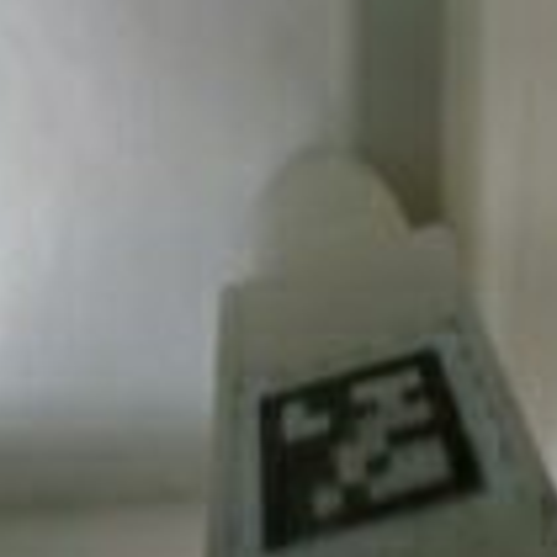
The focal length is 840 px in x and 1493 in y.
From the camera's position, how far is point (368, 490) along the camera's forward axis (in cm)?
7.9

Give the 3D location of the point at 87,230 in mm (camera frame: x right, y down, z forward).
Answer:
(-33, -5, 145)

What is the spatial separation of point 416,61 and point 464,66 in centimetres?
1.6

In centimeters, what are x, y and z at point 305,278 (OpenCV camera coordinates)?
(0.4, 0.0, 11.3)

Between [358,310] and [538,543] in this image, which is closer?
[538,543]

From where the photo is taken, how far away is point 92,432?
0.150m

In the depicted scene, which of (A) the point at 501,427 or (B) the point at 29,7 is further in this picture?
(B) the point at 29,7

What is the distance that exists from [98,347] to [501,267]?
70 millimetres

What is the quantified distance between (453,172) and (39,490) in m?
0.079

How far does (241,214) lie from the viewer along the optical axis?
0.145 meters

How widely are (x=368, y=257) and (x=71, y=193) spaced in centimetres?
5.6

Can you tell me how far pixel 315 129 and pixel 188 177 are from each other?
0.073 feet

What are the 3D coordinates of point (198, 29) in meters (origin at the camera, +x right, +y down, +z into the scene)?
(-0.013, -0.023, 0.140)

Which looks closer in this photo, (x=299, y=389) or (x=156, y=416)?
(x=299, y=389)

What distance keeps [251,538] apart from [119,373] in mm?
75

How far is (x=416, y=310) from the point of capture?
0.332 feet

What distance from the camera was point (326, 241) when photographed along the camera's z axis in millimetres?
127

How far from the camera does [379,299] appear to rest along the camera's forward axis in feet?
0.344

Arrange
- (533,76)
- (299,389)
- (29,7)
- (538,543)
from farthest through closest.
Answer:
(29,7) → (533,76) → (299,389) → (538,543)

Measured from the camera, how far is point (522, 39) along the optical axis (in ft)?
0.377

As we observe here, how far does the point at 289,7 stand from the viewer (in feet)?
0.458

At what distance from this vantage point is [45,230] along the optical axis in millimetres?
144

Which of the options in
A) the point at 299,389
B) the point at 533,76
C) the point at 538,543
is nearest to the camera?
the point at 538,543
